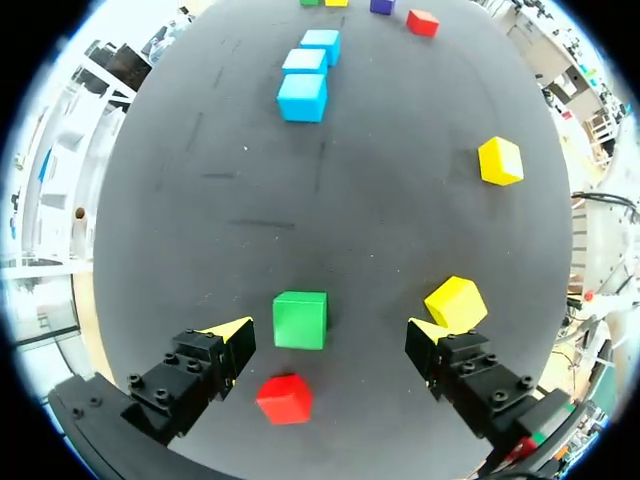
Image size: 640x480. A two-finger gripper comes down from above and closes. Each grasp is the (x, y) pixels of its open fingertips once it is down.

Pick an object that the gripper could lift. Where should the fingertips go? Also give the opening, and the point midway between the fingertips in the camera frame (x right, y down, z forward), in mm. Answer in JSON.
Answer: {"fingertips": [[266, 312], [342, 316]], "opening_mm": 53, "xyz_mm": [-18, 48, 136]}

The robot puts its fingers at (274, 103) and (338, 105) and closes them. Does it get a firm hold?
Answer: Yes

